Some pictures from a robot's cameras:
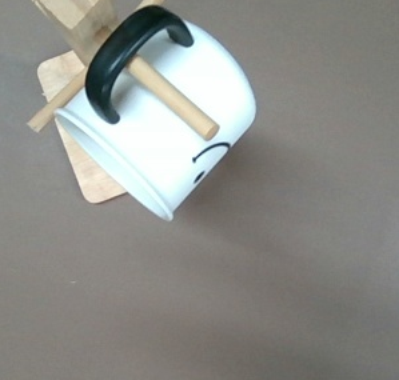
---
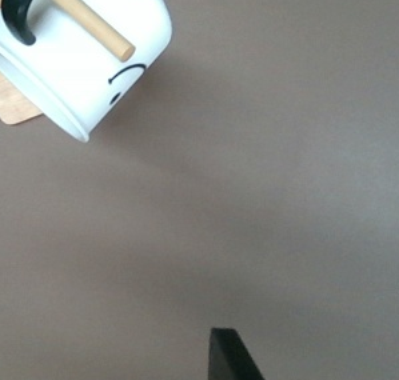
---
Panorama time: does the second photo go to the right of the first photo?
yes

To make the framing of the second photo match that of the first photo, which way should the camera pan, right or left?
left

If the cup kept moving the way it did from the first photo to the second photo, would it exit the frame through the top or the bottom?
the top

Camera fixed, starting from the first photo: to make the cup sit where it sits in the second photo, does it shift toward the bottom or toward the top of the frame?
toward the top

